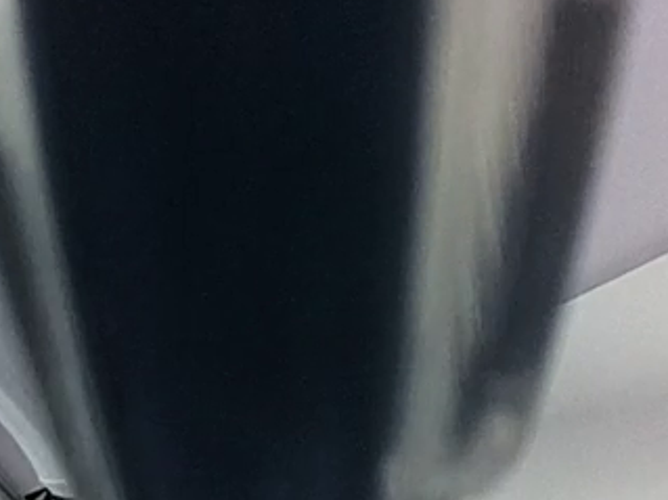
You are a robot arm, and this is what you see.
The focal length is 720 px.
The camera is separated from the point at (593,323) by 631 millimetres.
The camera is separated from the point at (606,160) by 637 millimetres.
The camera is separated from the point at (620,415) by 522 millimetres.
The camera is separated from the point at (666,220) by 665 millimetres.
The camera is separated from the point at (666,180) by 650 millimetres.
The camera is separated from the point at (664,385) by 525 millimetres.
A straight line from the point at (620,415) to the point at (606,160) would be 243 millimetres long.
